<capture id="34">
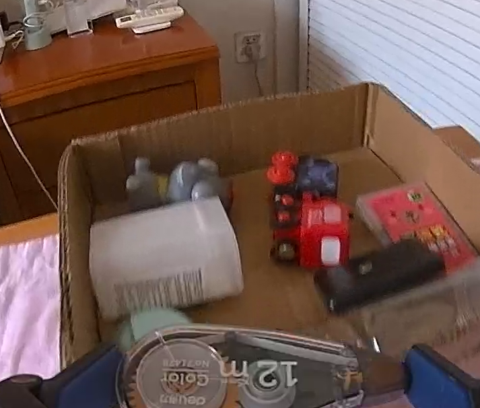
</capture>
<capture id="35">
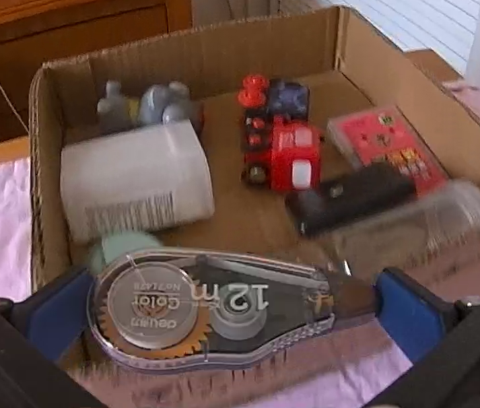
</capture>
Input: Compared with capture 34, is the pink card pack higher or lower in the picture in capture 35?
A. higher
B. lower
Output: A.
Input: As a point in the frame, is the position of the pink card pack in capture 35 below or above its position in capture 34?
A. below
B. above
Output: B.
